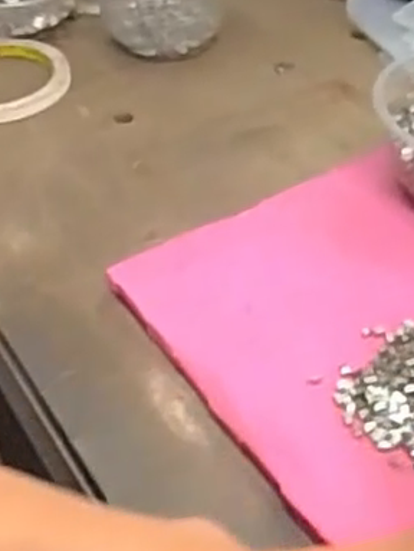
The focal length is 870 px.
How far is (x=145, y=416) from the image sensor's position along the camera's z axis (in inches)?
16.59

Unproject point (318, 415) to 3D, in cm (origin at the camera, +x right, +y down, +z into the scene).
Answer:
(5.1, 6.2, 40.2)

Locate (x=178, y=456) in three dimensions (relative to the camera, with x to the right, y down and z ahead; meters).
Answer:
(-0.011, 0.079, 0.410)

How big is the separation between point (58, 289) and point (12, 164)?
11.5 cm

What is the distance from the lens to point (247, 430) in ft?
1.308

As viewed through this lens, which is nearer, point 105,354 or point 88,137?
point 105,354

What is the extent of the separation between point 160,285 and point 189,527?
18.4cm

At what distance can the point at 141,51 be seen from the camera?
636 millimetres

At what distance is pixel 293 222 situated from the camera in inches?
19.14

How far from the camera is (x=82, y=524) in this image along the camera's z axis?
29.5cm

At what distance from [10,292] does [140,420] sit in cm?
10.8

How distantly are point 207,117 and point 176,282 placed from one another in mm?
161

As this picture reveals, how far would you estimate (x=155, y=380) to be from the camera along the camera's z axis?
433 mm

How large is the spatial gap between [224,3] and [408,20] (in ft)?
0.596

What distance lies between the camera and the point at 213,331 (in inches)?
17.18

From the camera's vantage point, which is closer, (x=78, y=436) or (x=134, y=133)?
(x=78, y=436)

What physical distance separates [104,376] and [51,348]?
3.4 cm

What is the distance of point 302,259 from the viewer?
18.38 inches

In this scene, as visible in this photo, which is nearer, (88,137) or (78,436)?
(78,436)

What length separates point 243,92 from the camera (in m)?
0.600

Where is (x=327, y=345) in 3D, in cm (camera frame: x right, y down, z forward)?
(5.8, 3.3, 42.6)
